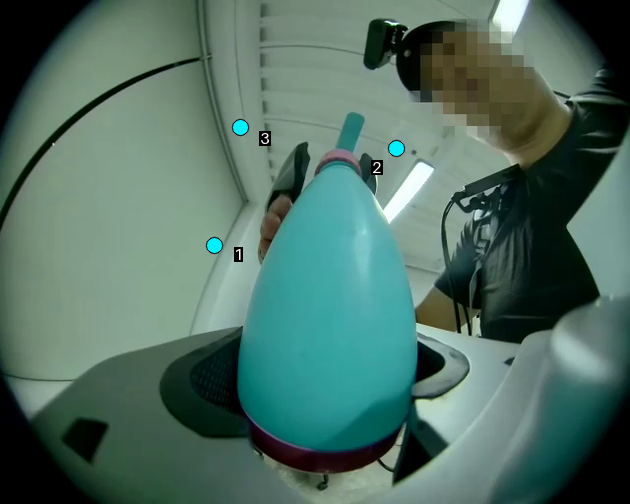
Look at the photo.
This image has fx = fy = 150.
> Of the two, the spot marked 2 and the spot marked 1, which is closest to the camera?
the spot marked 2
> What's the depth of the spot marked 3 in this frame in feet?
3.5 feet
